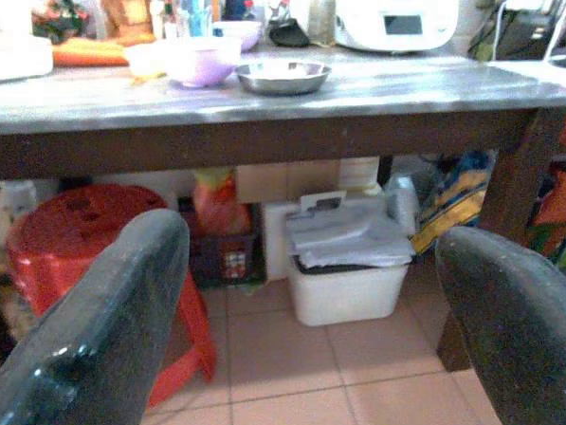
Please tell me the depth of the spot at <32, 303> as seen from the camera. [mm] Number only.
727
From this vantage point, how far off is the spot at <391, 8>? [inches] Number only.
35.9
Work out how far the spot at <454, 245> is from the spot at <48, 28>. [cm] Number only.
106.8
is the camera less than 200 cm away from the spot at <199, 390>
Yes.
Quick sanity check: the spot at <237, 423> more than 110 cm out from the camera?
No.
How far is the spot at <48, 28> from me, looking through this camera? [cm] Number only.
88.4
